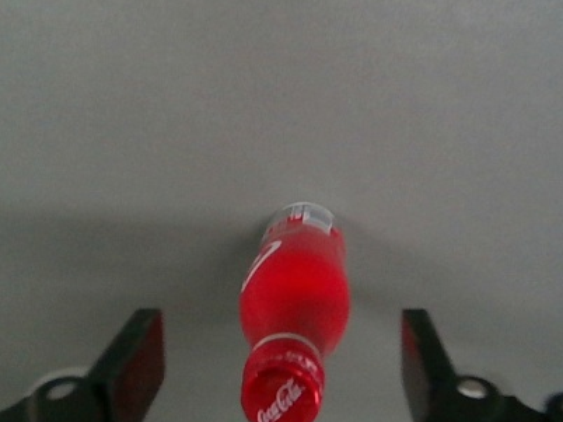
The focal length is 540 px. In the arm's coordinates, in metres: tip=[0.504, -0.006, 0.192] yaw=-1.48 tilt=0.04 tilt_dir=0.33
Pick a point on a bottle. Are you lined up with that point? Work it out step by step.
Bottle: pixel (293, 290)
Going straight down, the gripper lands at: (294, 225)
Gap right in the image ≈ 0.002 m
Gap up in the image ≈ -0.013 m
Image right, in the arm's axes = (cos(yaw), sin(yaw)) = (cos(-1.48), sin(-1.48)) = (0.091, -0.996)
Image up, in the arm's axes = (-sin(yaw), cos(yaw)) = (0.996, 0.091)
Move = gap right * image right + gap up * image up = 0.002 * (0.091, -0.996) + (-0.013) * (0.996, 0.091) = (-0.013, -0.003) m
Target = tip + move = (0.504, -0.006) + (-0.013, -0.003) = (0.491, -0.009) m
Distance to move = sqrt((-0.013)^2 + (-0.003)^2) = 0.013 m
Lined up (within 0.02 m)? 0.013 < 0.02, so yes
